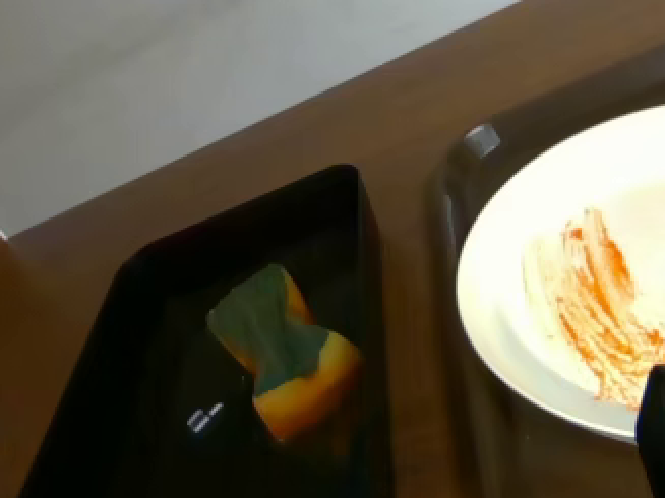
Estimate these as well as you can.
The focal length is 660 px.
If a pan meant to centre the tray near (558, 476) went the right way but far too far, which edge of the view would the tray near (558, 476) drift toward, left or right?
Left.

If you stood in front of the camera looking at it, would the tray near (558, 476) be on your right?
No.

